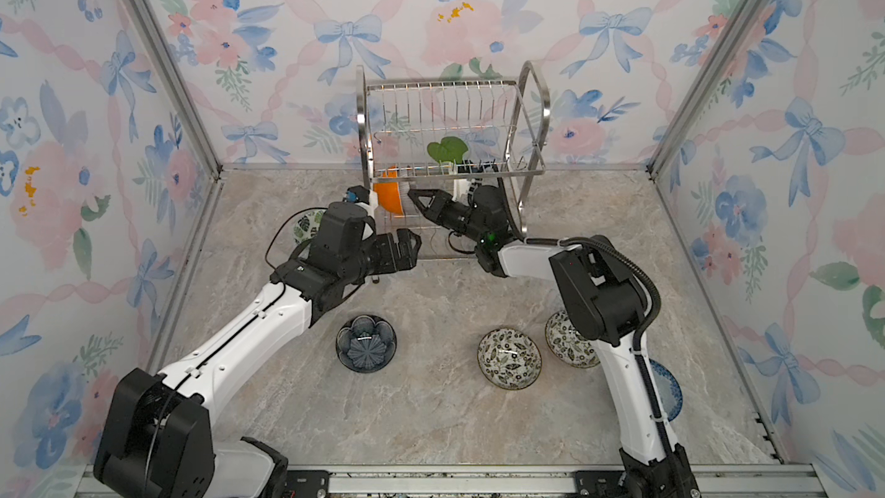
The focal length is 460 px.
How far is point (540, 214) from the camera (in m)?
1.139
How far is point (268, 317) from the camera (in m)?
0.530
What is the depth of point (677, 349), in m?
0.918
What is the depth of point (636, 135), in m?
1.203
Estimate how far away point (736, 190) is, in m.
0.977
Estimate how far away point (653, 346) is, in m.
0.920
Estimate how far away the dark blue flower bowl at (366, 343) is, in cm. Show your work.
Opposite edges: (366, 313), (366, 373)
Actual span ≈ 11.1 cm
Apparent span = 373 − 313 = 60 px
Distance = focal length × actual span ÷ apparent span = 460 × 11.1 ÷ 60 = 85.1 cm
